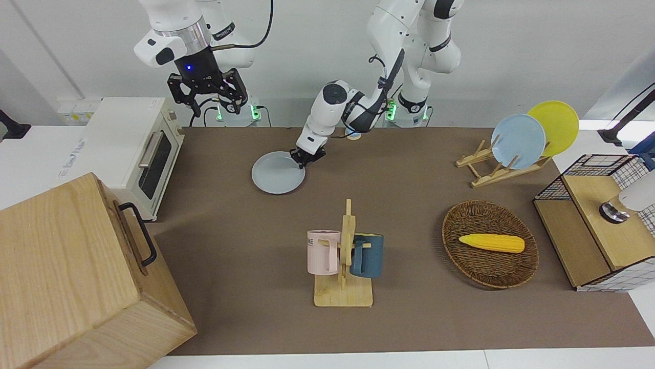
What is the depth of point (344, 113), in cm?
93.0
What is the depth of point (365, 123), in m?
0.918
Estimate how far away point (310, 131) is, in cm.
93.0
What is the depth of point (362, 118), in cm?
91.2
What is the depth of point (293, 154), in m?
1.034
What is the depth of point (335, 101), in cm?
83.9
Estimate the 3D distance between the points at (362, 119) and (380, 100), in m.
0.075
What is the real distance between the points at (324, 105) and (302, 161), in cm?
28.1
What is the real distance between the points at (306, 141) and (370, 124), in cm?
19.7
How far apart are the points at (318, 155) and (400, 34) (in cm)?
45.1
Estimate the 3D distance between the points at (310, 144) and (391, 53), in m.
0.334
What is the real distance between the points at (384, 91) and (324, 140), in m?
0.220
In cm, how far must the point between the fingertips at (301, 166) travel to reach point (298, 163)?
2.4
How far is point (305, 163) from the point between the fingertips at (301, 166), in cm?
3.3
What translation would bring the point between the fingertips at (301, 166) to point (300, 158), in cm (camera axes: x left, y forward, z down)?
0.0, -4.8, -2.6
